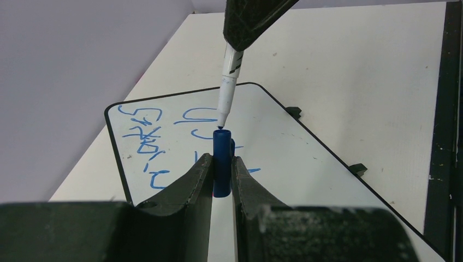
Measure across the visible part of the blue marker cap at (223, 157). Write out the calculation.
Physical size ~ 4.3 cm
Edge pixels: (223, 129), (223, 196)
Apparent size = 196 - 129 = 67 px
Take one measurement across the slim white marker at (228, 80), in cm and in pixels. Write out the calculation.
Physical size ~ 4.6 cm
Edge pixels: (219, 128), (234, 50)
Apparent size = sqrt((234 - 219)**2 + (128 - 50)**2) = 79 px
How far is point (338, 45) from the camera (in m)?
0.522
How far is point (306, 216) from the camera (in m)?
0.033
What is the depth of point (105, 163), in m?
0.564
